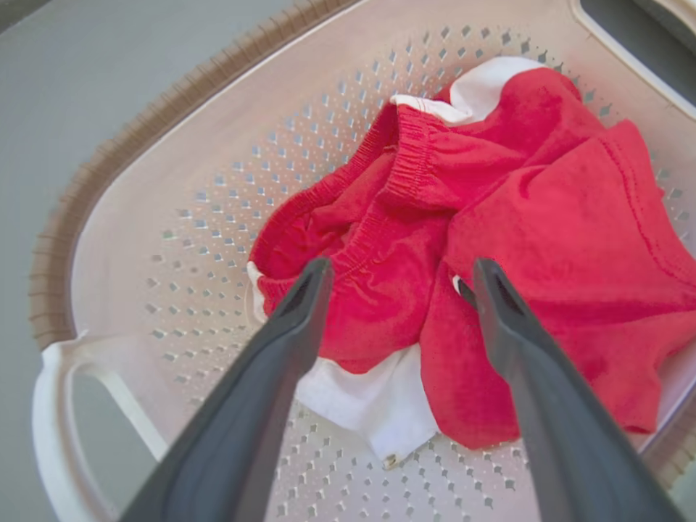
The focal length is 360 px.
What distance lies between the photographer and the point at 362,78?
199 millimetres

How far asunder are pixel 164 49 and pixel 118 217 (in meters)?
0.25

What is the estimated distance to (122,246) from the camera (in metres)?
0.16

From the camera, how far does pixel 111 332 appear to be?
0.15 m

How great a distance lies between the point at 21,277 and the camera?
0.929ft

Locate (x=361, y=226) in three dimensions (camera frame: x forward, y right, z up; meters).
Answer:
(0.212, 0.008, 0.021)

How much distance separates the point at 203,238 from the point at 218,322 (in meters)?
0.05

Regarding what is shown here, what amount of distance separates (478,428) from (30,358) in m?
0.31

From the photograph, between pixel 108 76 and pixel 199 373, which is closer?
pixel 199 373

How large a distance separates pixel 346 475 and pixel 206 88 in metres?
0.21

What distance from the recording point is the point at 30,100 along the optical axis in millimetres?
316

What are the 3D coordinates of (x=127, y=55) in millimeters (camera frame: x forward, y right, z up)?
(321, -194, 182)

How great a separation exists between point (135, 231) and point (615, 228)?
212 millimetres

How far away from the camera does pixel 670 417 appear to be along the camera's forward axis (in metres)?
0.12

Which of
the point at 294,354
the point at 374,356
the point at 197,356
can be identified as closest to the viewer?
the point at 294,354

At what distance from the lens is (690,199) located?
162mm

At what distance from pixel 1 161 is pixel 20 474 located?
0.788ft

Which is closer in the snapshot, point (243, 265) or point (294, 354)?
point (294, 354)

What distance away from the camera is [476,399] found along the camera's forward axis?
0.18m

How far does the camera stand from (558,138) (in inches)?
6.61

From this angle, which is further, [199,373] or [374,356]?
[374,356]

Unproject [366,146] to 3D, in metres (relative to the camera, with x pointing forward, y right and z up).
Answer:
(0.235, 0.013, 0.077)

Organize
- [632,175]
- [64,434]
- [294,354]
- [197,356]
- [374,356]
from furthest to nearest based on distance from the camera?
[374,356] > [197,356] > [632,175] > [64,434] > [294,354]
